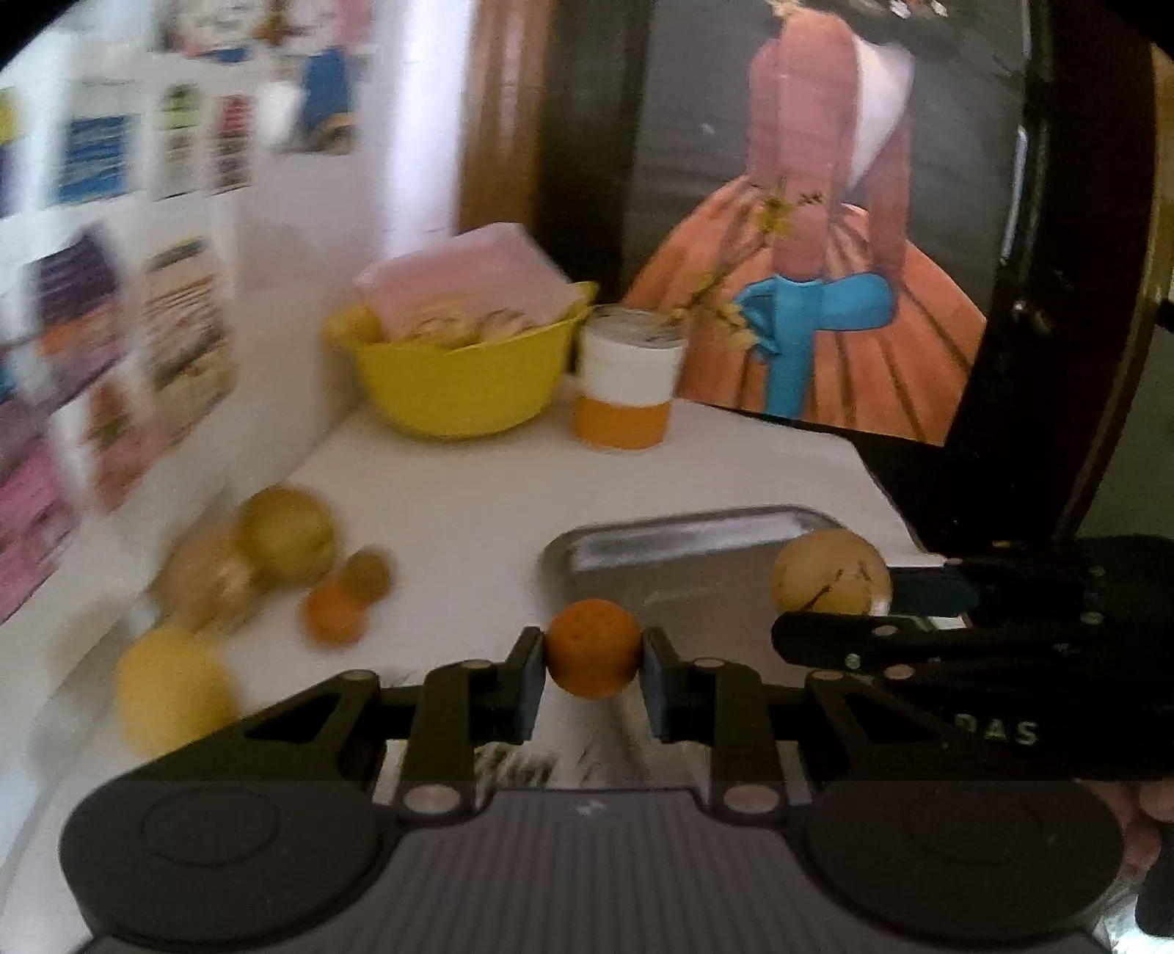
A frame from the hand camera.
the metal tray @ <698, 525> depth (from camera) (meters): 0.34
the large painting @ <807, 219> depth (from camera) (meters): 0.63
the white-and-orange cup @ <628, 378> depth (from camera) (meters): 0.40
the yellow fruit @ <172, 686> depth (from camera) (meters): 0.15
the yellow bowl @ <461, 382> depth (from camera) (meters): 0.36
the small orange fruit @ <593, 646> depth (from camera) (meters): 0.13
